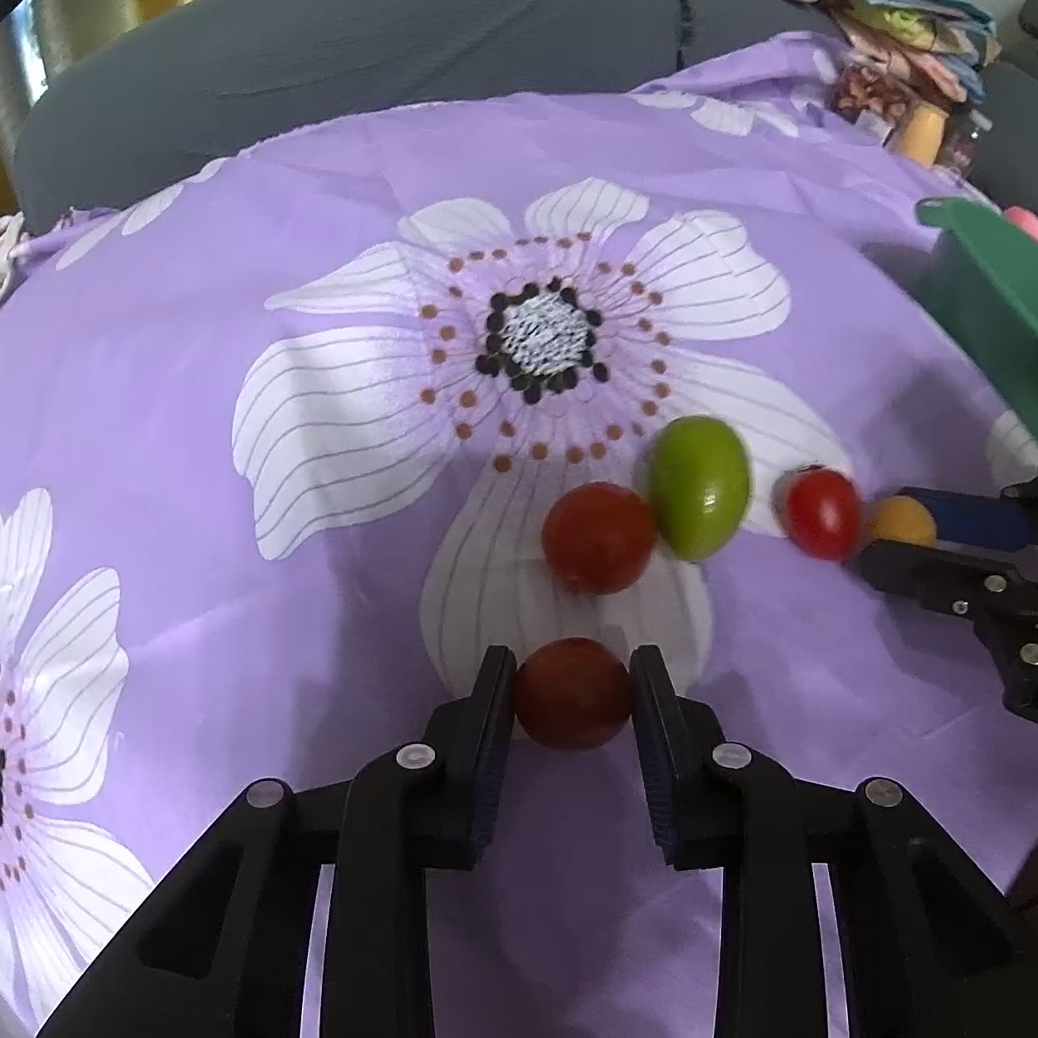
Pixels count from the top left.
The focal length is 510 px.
Operator: To centre the green fruit at [701, 463] in the frame, would a right or left pan of the camera help?
Robot: Right.
Operator: To check whether a tray fits between them, you run a ruler from the dark red tomato at [600, 533] toward the smaller red tomato at [821, 496]. Which way in the picture does it point, left or right?
Robot: Right.
